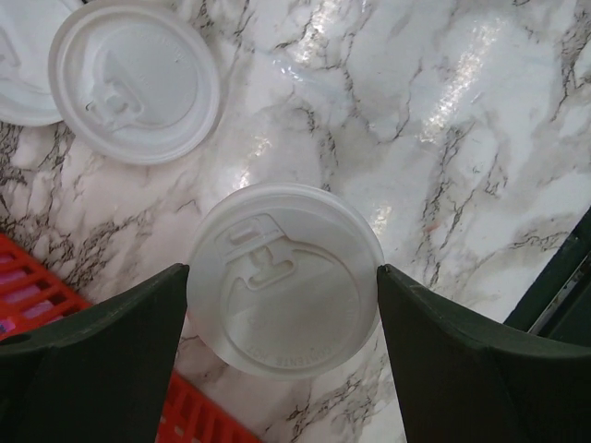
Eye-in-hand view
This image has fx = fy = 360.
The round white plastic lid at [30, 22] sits twenty-one centimetres from the gripper's fingertips.
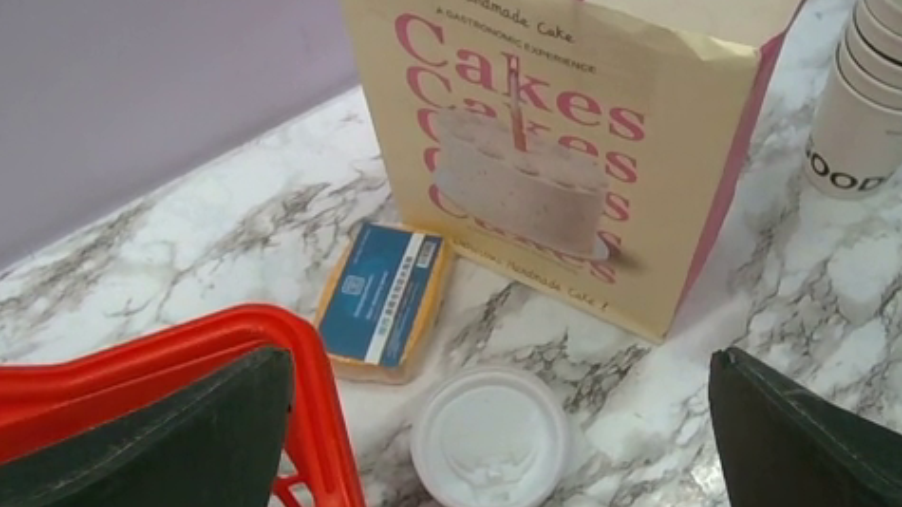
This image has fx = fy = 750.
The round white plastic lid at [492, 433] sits thirty-one centimetres from the gripper's fingertips.
